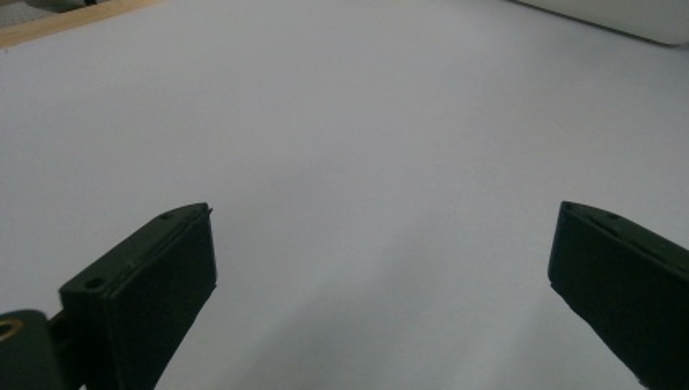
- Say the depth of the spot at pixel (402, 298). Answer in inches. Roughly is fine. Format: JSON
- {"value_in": 6}
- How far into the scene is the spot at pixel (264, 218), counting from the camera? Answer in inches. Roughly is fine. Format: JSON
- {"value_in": 7}
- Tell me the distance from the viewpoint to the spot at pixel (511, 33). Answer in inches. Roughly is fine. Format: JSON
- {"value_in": 12}
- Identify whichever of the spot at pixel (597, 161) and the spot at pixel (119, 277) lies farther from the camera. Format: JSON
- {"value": "spot at pixel (597, 161)"}
